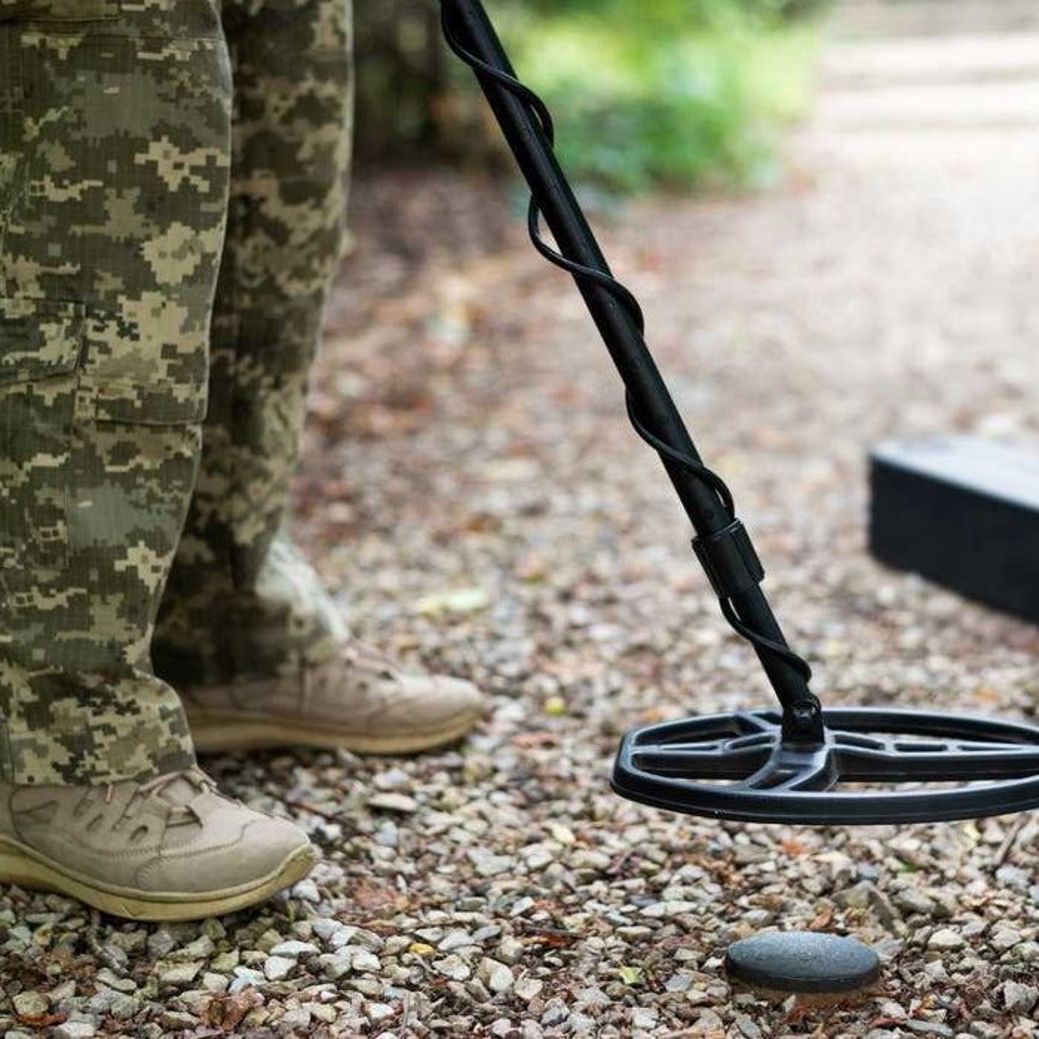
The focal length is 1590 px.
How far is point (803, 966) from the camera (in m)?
1.586
